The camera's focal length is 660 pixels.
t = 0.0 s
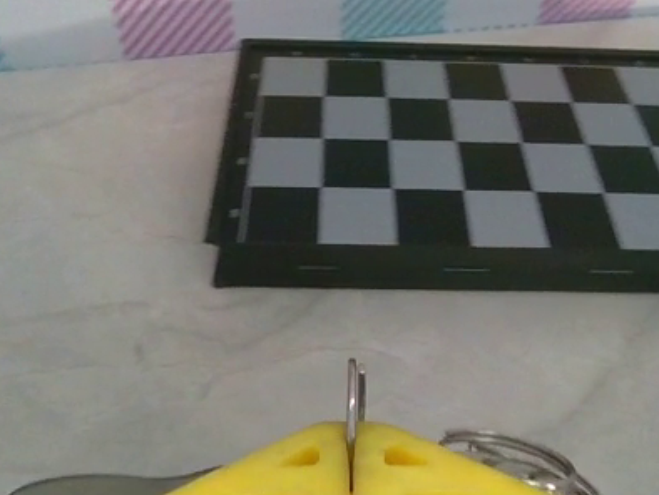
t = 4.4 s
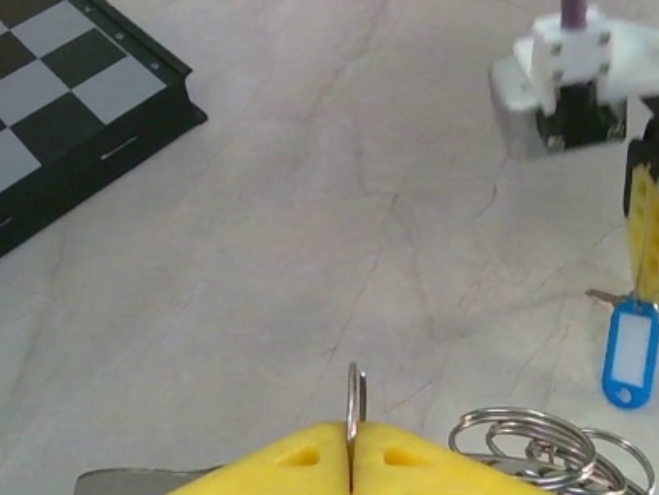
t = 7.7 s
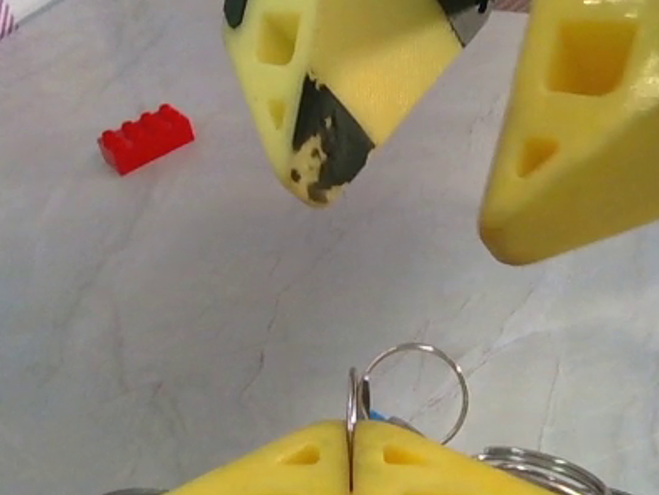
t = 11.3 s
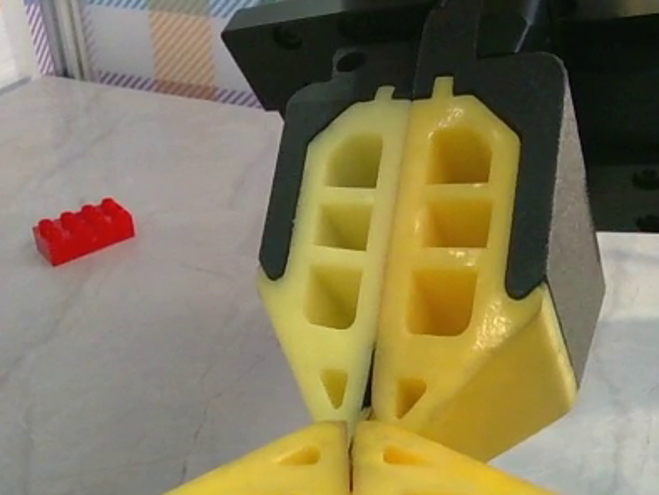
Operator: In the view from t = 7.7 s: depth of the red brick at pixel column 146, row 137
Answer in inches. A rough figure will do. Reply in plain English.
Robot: In camera coordinates, the red brick at pixel column 146, row 137 has a depth of 19 in.
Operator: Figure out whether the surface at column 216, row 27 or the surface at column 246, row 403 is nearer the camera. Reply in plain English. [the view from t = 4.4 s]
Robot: Between the surface at column 246, row 403 and the surface at column 216, row 27, the one closer to the camera is the surface at column 246, row 403.
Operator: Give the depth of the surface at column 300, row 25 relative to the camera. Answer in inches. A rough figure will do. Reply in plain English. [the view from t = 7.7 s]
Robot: The distance between the camera and the surface at column 300, row 25 comes out to 5 in.
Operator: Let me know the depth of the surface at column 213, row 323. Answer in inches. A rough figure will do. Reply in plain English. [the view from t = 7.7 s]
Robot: Relative to the camera, the surface at column 213, row 323 sits at a depth of 15 in.
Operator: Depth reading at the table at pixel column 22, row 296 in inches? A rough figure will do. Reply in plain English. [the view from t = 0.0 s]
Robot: The table at pixel column 22, row 296 appears at a camera distance of 14 in.
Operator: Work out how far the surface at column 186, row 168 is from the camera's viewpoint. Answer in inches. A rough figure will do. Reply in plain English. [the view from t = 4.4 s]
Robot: The surface at column 186, row 168 has a depth from the camera of 15 in.
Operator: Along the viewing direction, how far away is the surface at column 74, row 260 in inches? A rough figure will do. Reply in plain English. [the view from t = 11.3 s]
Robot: The surface at column 74, row 260 lies at roughly 19 in from the camera.
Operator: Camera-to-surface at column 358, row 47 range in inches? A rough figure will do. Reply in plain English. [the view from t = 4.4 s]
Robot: The camera is separated from the surface at column 358, row 47 by 17 in.
